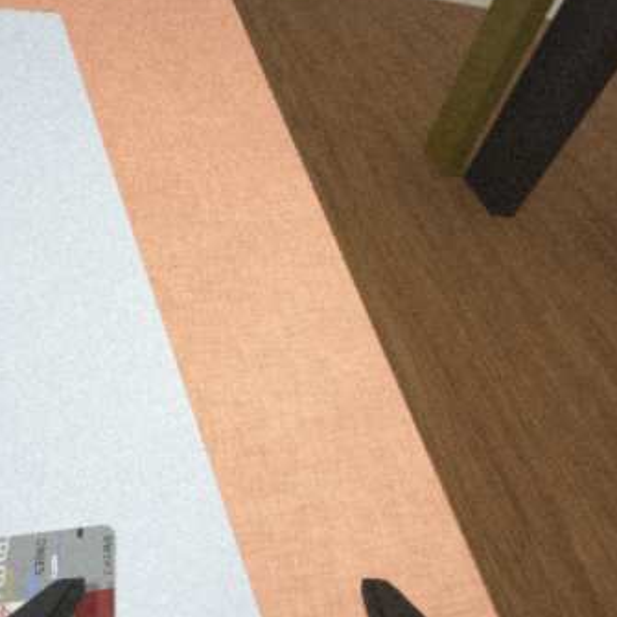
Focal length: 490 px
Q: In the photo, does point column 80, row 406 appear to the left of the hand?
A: yes
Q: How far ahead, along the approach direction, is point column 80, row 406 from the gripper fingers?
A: 45 mm
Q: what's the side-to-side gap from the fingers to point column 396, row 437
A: right: 59 mm
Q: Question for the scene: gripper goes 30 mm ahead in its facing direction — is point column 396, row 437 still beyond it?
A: yes
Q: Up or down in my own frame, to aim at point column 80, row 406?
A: up
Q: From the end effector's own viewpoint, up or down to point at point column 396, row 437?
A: up
